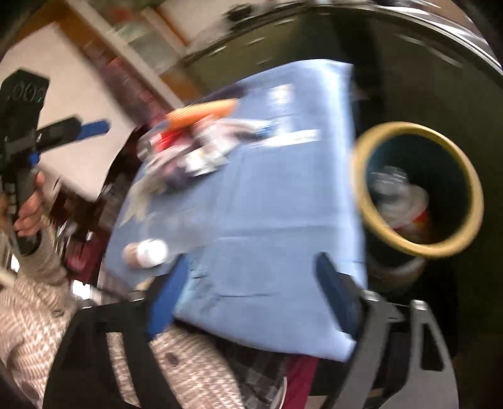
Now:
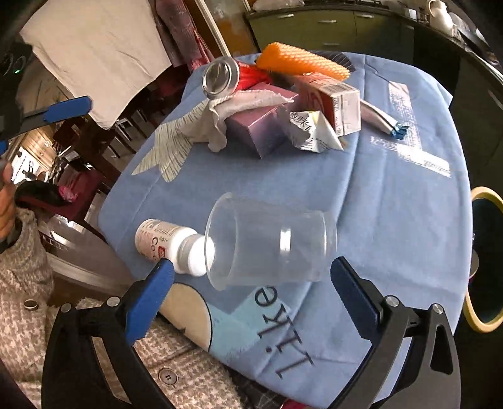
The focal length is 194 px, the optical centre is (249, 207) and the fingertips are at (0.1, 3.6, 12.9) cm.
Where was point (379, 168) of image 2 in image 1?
[249, 165]
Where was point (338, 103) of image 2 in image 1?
[208, 136]
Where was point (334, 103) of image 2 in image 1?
[210, 137]
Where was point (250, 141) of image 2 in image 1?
[174, 180]
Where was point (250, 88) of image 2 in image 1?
[170, 146]
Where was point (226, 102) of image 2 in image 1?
[155, 162]
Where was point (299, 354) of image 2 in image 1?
[215, 296]
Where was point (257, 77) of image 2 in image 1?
[173, 136]
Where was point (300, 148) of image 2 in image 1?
[199, 174]
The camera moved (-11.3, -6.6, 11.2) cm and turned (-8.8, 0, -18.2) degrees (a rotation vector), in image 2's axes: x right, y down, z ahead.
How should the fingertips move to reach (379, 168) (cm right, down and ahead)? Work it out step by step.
Same point in image 1: (249, 165)
Lens distortion: too large to triangulate
Depth: about 17.7 cm
Right of the camera: about 14.5 cm
Down from the camera: about -4.4 cm
Offset = (right, down, depth) - fingertips = (14.5, -4.4, 17.7) - (0.1, 3.6, 12.9) = (14.4, -8.0, 4.8) cm
Would the fingertips close on that exact spot? no
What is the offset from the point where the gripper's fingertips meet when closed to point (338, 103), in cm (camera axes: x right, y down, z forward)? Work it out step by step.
Same point in image 1: (208, 136)
Lens distortion: too large to triangulate
Depth: about 16.4 cm
Right of the camera: about 9.2 cm
Down from the camera: about -10.8 cm
Offset = (right, down, depth) - fingertips = (9.2, -10.8, 16.4) - (0.1, 3.6, 12.9) = (9.1, -14.4, 3.5) cm
Would the fingertips close on that exact spot? no
